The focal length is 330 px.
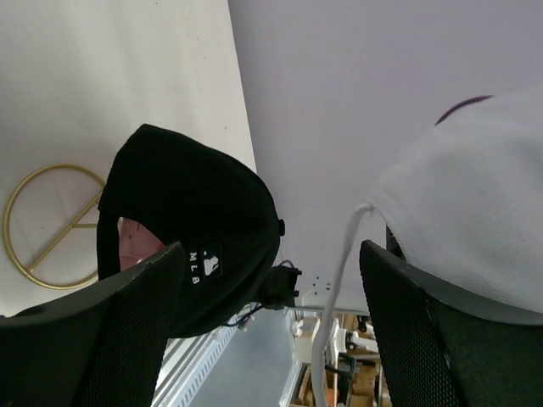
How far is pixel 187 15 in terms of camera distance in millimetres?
627

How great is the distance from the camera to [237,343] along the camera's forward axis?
73.8cm

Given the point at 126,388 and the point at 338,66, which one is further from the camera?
the point at 338,66

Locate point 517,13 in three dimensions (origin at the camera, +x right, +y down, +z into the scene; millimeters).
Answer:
(509, -391, 681)

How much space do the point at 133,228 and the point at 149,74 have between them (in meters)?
0.376

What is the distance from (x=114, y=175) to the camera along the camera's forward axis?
0.753ft

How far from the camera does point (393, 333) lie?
102 millimetres

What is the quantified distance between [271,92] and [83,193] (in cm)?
61.2

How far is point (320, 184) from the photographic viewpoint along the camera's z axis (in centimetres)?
93.4

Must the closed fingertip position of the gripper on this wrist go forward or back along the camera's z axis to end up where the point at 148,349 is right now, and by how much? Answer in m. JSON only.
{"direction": "back", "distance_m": 0.047}

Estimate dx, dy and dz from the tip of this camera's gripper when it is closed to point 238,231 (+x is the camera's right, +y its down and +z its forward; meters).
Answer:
(-0.025, 0.005, 0.115)

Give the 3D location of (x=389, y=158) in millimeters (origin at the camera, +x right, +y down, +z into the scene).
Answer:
(303, -112, 854)

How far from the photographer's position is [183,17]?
2.016 ft

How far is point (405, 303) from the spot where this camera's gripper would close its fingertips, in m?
0.070

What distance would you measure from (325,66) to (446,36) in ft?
0.903

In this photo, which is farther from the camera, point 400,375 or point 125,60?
point 125,60

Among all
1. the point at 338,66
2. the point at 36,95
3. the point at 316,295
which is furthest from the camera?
the point at 338,66

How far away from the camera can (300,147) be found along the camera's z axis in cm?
91.4

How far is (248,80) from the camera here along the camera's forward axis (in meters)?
0.897

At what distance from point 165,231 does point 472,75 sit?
794 mm

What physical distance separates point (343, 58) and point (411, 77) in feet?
0.559

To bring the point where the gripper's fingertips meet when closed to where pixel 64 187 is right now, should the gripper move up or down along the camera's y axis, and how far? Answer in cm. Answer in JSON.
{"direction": "up", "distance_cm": 3.4}

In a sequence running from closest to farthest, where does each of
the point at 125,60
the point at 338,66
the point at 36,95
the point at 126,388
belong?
the point at 126,388
the point at 36,95
the point at 125,60
the point at 338,66

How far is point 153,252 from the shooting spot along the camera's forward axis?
237 mm

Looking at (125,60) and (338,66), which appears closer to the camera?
(125,60)

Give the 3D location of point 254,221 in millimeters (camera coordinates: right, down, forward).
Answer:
(-15, 16, 271)

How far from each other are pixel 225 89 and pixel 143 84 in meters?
0.277
